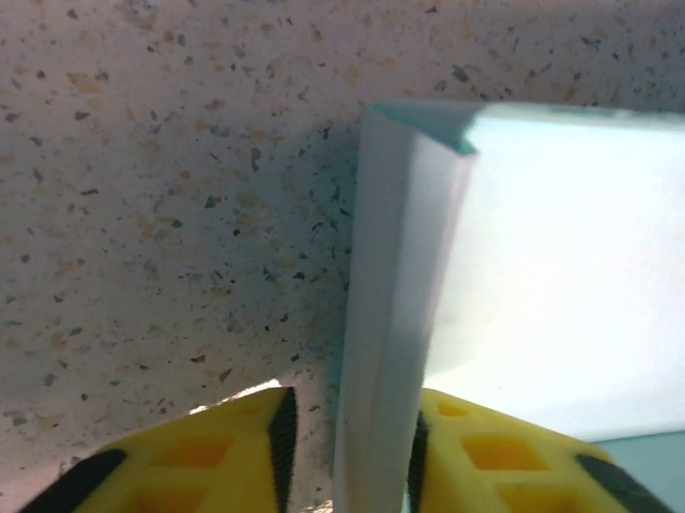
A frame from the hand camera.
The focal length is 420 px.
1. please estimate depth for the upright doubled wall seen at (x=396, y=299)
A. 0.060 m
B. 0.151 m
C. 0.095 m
A
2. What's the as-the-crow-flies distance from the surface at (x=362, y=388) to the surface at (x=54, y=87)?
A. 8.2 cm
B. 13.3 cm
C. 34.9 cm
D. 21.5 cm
A
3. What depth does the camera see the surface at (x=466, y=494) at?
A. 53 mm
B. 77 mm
A
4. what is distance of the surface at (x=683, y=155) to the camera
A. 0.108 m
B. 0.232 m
A
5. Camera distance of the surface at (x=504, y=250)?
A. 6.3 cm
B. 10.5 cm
B
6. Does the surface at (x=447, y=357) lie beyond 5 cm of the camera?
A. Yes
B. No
A
